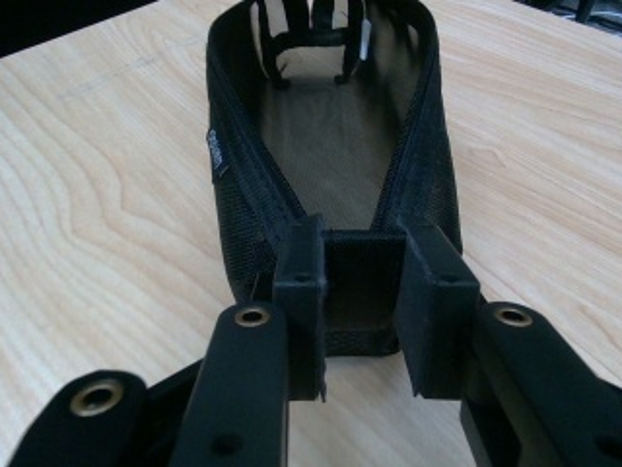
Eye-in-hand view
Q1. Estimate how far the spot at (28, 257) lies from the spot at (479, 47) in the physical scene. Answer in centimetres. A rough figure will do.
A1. about 32 cm

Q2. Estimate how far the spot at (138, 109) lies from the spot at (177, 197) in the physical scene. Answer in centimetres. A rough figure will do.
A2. about 9 cm

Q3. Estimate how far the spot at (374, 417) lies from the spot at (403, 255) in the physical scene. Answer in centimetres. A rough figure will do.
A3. about 8 cm

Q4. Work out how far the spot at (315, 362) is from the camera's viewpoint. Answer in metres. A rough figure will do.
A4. about 0.08 m

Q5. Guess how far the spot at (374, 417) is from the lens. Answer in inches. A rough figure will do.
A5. about 6 in

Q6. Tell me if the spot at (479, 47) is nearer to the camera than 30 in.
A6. yes

